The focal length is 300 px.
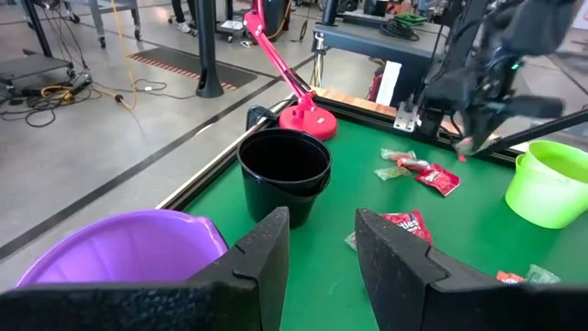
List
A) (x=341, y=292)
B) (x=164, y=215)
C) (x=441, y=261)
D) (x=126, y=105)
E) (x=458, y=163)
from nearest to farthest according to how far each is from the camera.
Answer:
(x=441, y=261), (x=164, y=215), (x=341, y=292), (x=458, y=163), (x=126, y=105)

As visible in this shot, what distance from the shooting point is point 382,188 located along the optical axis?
1.960 ft

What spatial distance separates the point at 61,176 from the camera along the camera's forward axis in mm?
1725

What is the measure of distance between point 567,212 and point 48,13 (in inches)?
179.91

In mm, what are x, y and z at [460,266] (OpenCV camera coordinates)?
(36, 21, 65)

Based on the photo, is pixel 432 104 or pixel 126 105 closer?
pixel 432 104

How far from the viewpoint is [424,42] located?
3.478 ft

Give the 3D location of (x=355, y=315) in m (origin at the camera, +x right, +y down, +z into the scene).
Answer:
(0.076, 0.190, 0.382)

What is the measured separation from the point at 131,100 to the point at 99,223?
2636 mm

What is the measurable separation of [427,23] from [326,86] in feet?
6.445

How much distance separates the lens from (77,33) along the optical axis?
3578 mm

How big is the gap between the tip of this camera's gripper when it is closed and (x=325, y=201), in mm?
445

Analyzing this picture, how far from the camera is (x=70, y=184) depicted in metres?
1.684

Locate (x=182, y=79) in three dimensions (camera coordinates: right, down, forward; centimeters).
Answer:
(-115.0, -89.7, 298.5)

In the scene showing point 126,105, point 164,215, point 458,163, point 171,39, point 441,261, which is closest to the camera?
point 441,261

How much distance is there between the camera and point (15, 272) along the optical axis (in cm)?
122.9

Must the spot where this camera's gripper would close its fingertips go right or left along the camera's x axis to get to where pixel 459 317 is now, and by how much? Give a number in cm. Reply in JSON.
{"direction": "right", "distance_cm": 1.7}

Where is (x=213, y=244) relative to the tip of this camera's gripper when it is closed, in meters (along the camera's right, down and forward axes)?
(-0.090, 0.054, 0.178)

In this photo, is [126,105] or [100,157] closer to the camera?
[100,157]

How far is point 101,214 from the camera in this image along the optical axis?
5.009 feet

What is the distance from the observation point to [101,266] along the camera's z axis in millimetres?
300

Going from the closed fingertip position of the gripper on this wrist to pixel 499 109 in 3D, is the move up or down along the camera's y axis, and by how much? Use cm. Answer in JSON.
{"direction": "up", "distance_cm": 10.5}

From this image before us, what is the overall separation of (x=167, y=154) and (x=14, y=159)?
34.52 inches

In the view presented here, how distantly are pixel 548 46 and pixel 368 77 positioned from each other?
3425 mm

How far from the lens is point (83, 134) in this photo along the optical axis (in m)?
2.079

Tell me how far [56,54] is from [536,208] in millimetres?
3874

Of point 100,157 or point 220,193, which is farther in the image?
point 100,157
